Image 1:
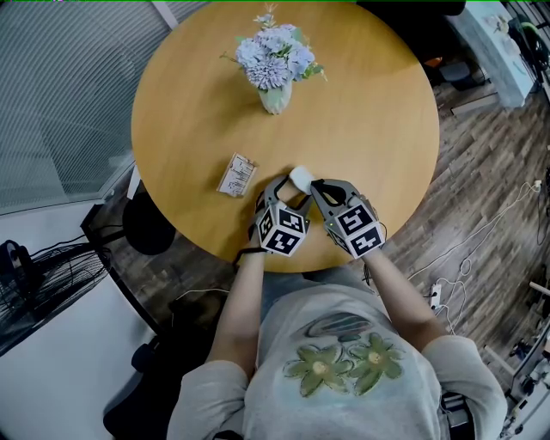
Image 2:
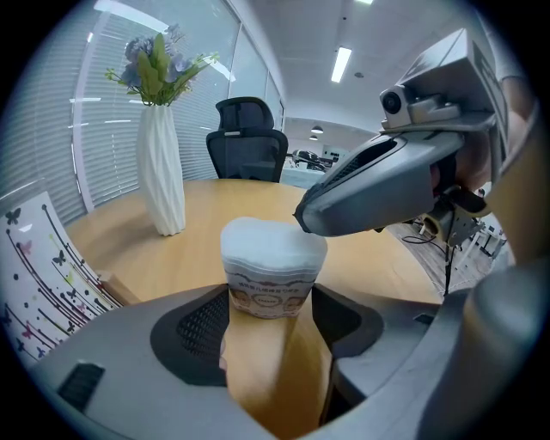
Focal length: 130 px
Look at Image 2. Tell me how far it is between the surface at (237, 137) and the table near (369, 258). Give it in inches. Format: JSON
{"result_in": 28.1}
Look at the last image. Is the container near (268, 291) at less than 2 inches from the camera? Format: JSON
{"result": false}
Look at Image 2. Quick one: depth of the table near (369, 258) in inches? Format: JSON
{"result_in": 7.5}
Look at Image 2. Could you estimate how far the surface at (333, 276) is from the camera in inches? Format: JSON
{"result_in": 6.1}
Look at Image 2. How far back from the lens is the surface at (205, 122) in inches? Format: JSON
{"result_in": 29.9}
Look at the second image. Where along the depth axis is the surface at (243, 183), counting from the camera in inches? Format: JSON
{"result_in": 24.2}
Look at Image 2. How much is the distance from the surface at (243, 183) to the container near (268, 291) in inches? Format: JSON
{"result_in": 23.5}
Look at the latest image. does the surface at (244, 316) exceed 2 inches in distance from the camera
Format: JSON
{"result": true}
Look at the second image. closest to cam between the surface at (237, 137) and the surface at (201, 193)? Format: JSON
{"result": "surface at (201, 193)"}
